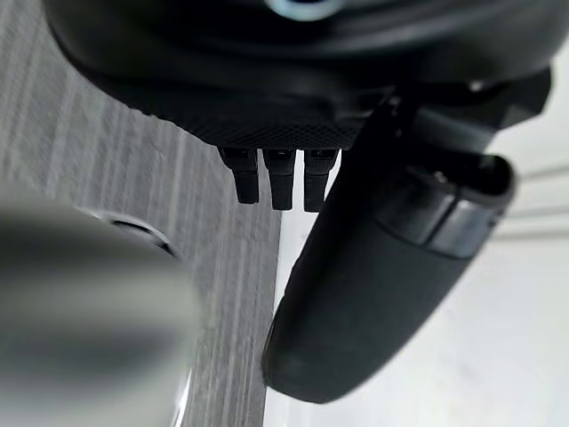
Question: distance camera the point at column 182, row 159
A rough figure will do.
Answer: Looks like 24in.

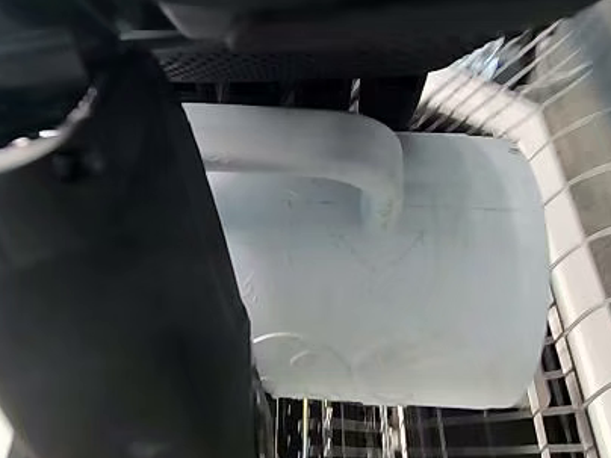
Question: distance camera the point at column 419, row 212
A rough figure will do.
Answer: Looks like 4in.

